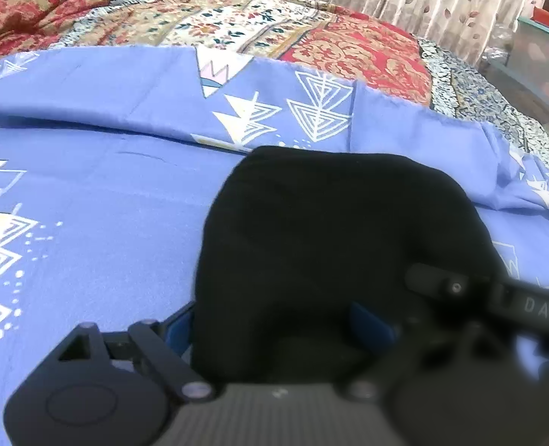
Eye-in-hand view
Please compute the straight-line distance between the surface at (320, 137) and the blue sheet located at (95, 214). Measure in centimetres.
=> 21.2cm
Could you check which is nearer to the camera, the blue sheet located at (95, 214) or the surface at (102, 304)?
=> the surface at (102, 304)
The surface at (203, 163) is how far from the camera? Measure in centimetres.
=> 21.0cm
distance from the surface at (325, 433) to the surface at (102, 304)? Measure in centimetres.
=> 12.0cm
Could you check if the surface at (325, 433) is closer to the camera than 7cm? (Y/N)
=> Y
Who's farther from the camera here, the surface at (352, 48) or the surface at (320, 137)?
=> the surface at (352, 48)
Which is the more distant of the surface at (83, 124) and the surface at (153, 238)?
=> the surface at (83, 124)
